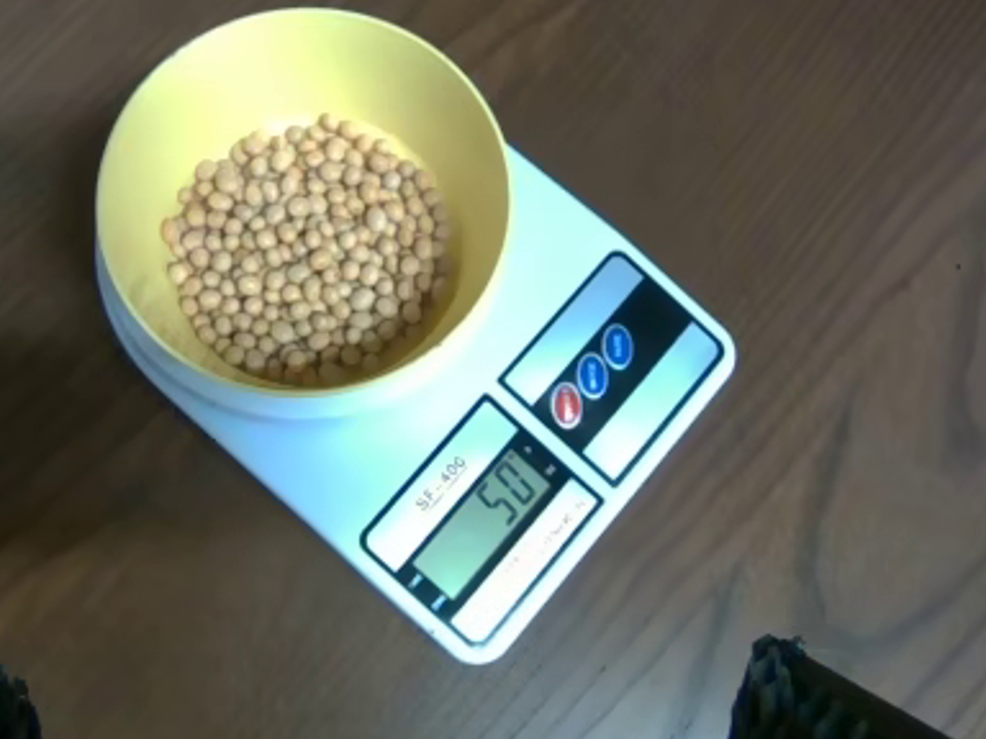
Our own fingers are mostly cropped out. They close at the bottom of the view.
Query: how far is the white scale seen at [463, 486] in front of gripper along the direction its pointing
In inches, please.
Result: That'd be 6.8in.
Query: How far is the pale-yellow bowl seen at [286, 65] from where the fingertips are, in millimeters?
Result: About 227mm straight-line.
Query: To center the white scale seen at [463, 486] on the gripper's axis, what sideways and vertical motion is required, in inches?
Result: It's 1.0in right and 3.0in down.
